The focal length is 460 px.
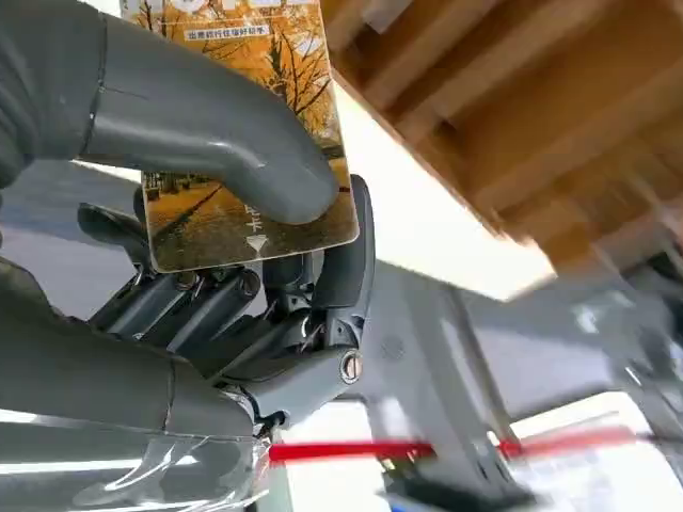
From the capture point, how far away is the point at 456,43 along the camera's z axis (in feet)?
0.608

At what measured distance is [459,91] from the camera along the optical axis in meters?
0.192

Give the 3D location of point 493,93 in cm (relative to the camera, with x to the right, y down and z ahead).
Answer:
(7.0, -7.5, 21.6)

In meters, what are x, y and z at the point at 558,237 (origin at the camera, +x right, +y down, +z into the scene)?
(0.102, -0.009, 0.221)

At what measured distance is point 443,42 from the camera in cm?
17.9

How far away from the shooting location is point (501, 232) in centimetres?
23.4

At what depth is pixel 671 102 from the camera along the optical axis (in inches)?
7.14

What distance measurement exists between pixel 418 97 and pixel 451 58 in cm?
1.9

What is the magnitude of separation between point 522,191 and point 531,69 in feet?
0.173

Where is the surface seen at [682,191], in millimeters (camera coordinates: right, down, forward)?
(131, -25, 183)

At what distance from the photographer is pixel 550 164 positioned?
7.98 inches

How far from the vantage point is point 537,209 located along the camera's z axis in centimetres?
21.7

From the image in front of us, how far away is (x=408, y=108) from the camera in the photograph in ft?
0.639

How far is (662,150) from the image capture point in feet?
0.615
